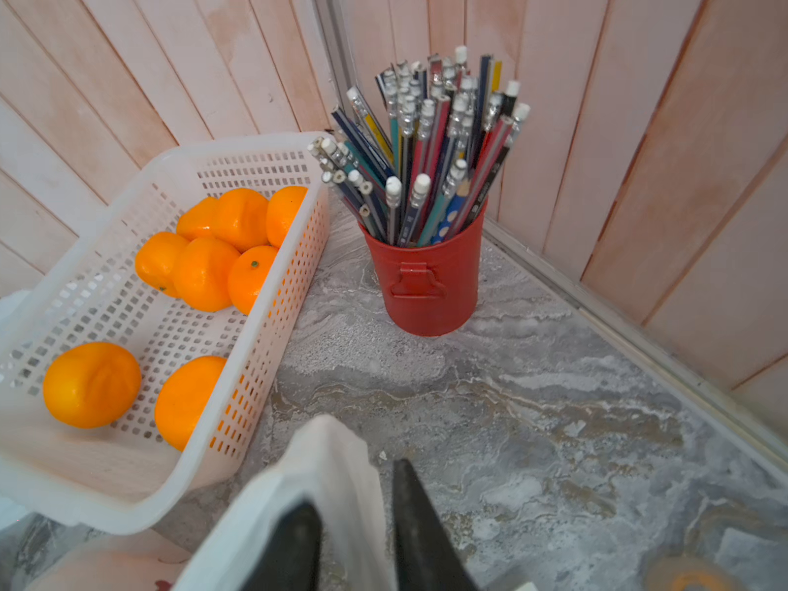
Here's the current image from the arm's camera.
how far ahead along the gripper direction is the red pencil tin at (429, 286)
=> 6.3in
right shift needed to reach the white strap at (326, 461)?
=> No
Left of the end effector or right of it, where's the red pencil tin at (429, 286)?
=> Right
